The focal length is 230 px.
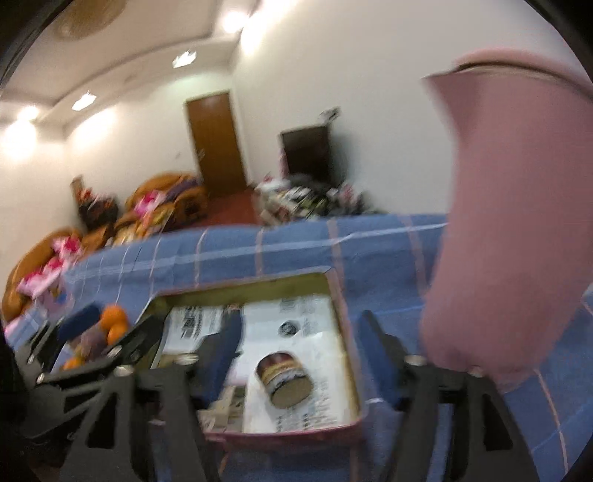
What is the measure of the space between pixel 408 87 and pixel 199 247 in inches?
43.70

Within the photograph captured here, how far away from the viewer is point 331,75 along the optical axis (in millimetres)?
1173

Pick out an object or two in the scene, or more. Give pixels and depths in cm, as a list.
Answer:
- tin (348, 334): 14.3 cm
- jar (284, 378): 13.3 cm

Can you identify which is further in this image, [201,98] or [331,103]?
[201,98]

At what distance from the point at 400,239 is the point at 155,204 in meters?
3.531

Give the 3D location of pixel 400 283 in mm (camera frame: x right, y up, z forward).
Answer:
(108, -29, 224)

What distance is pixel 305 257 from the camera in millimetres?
250

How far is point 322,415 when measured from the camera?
132mm

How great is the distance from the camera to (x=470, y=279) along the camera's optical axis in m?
0.108

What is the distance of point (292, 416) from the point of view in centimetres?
13.5

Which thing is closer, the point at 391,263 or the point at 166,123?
the point at 391,263

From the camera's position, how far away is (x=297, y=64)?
1435 millimetres

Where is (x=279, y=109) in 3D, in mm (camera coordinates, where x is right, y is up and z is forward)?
(-209, 1558, 2074)

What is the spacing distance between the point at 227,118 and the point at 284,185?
2.755m

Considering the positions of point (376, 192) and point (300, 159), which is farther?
point (300, 159)

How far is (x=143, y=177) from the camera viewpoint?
3.287 metres

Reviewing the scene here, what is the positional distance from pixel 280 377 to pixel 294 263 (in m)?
0.136

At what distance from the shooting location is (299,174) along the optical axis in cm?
183.2
